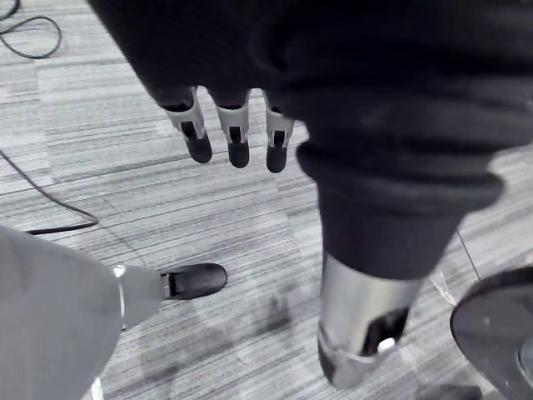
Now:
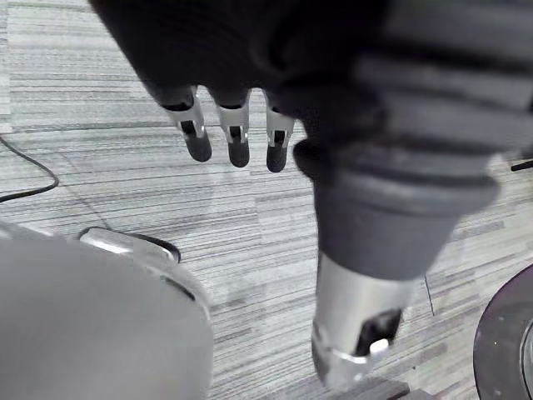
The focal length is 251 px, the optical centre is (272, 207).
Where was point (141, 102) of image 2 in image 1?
[169, 138]
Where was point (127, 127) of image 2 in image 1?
[158, 163]
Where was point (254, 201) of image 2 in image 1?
[286, 216]
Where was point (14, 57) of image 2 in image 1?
[47, 114]
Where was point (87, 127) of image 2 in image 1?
[122, 169]
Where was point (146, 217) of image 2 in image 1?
[187, 247]
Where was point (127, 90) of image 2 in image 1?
[154, 129]
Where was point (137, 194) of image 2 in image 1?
[175, 225]
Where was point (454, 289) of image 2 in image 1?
hidden
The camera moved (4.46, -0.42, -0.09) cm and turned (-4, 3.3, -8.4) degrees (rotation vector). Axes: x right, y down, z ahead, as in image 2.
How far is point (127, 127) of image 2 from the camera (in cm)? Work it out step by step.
Match in image 1: (158, 163)
Lens distortion: small
With the camera's turn undone = (158, 163) rotated by (4, -3.3, 8.4) degrees = (147, 125)
Disparity in x = 147 - 127 = 20 px
Pixels from centre = 147 - 272 = -125 px
Depth = (focal length · move right - pixels from centre · move ahead) / disparity = (251 · 4.46 - (-125) · (-0.09)) / 20 = (1119.46 - 11.25) / 20 = 1108.21 / 20 = 55.4 cm
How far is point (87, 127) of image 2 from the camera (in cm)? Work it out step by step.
Match in image 1: (122, 169)
Lens distortion: small
With the camera's turn undone = (122, 169) rotated by (4, -3.3, 8.4) degrees = (108, 125)
Disparity in x = 108 - 87 = 21 px
Pixels from centre = 108 - 272 = -164 px
Depth = (focal length · move right - pixels from centre · move ahead) / disparity = (251 · 4.46 - (-164) · (-0.09)) / 21 = (1119.46 - 14.76) / 21 = 1104.7 / 21 = 52.6 cm
